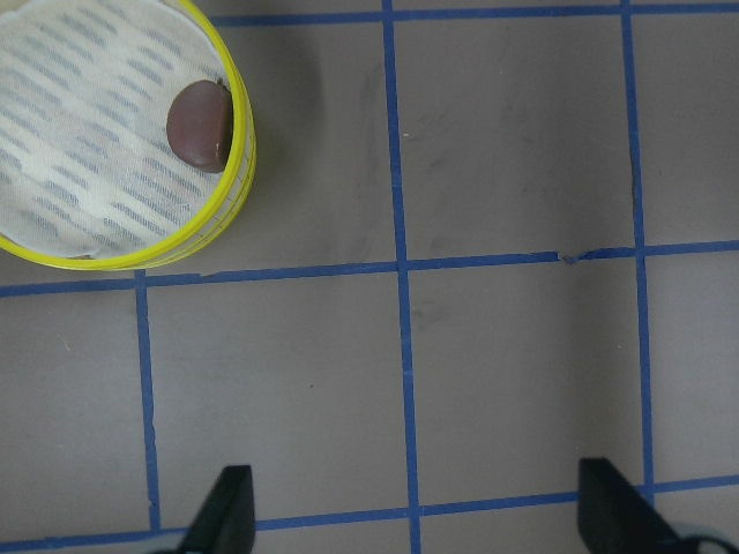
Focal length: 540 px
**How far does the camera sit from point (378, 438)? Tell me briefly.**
That's 51.7 cm.

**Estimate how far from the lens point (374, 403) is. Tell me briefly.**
Estimated at 51.6 cm.

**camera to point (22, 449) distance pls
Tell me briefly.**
Estimated at 49.4 cm.

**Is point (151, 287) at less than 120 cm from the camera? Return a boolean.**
true

